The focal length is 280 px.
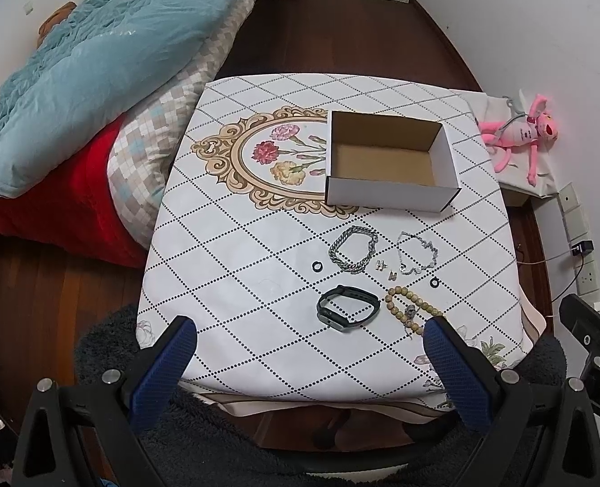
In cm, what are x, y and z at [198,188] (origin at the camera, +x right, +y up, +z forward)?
(-16.0, 8.6, 40.7)

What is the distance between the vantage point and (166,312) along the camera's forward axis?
0.34 m

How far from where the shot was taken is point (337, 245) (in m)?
0.36

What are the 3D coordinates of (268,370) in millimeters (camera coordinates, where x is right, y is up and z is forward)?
(-40, -157, 314)

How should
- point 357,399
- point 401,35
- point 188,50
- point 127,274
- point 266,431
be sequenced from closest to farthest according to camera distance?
point 357,399 < point 188,50 < point 266,431 < point 127,274 < point 401,35

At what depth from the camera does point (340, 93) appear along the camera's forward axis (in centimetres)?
46.8

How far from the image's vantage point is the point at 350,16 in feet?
4.49

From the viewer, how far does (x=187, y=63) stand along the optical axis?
0.51 metres

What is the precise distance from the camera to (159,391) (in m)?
0.07

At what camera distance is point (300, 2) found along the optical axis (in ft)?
4.86

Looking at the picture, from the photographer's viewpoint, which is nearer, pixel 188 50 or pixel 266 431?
pixel 188 50

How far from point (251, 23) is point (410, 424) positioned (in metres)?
2.08

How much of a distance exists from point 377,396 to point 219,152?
1.424 ft

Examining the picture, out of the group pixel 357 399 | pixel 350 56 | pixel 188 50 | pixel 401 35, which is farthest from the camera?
pixel 401 35

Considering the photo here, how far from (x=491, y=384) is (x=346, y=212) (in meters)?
0.33

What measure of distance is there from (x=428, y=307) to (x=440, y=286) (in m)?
0.04

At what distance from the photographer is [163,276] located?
14.18 inches

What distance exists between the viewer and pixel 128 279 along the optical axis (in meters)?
0.80

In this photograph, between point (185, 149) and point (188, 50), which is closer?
point (185, 149)

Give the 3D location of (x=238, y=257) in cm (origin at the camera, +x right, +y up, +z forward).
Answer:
(-8.2, -1.9, 36.6)

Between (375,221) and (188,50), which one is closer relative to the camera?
(375,221)

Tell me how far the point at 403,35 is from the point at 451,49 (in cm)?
31.8

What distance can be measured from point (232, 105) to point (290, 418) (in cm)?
76.6
